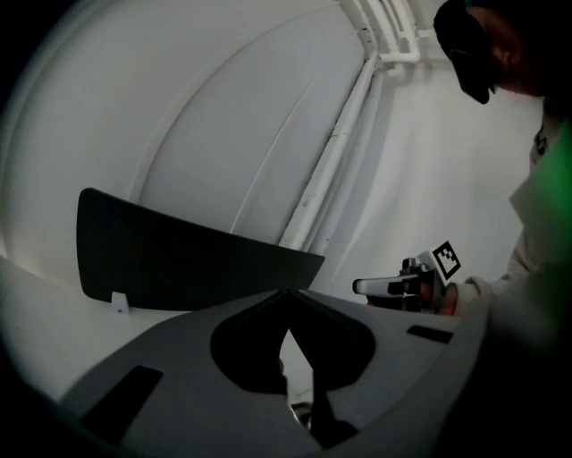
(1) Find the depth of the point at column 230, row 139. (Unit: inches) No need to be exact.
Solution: about 13 in
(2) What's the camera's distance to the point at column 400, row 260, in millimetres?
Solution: about 660 mm
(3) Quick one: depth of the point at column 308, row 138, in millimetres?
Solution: about 514 mm
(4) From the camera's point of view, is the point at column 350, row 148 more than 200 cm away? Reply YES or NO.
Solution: NO
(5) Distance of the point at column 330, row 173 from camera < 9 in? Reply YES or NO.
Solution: NO
